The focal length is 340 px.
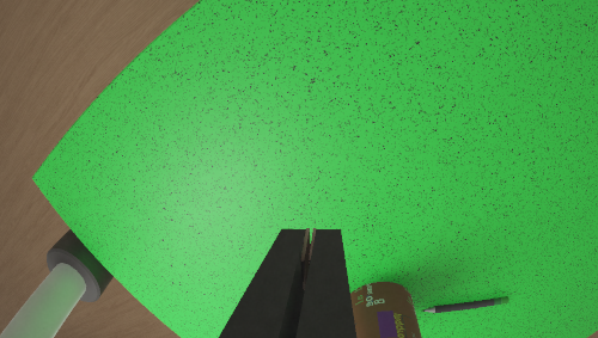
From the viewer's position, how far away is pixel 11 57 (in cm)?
112.5

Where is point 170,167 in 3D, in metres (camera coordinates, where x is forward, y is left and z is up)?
(0.303, 0.119, 0.000)

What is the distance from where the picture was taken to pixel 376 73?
0.825 ft

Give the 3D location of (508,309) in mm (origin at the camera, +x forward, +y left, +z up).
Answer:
(354, -261, -186)

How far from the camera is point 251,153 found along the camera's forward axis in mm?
289

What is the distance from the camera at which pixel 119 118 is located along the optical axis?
0.287 m

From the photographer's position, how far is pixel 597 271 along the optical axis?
324mm

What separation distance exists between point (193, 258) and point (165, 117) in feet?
0.503

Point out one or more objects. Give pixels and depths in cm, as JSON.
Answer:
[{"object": "pen", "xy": [468, 305], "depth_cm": 34.1}]

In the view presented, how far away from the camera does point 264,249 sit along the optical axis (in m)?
0.332

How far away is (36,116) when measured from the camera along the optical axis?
1233 mm

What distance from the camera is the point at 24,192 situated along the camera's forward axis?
142.8 centimetres
